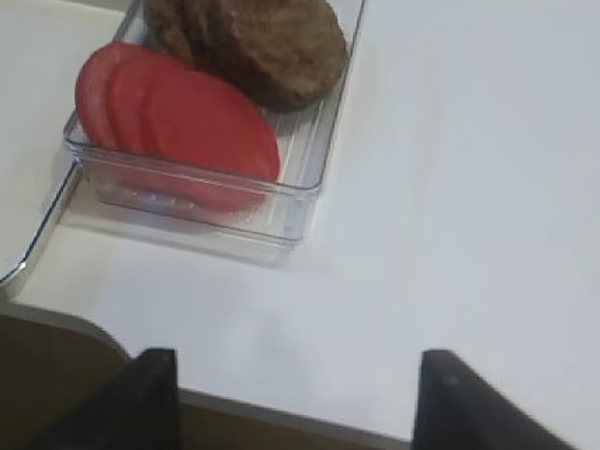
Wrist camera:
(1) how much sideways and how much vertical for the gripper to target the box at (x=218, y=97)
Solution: Move 4.4 cm to the left and 1.0 cm up to align with the box at (x=218, y=97).
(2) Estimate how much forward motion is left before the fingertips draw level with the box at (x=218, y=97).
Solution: 28.8 cm or so.
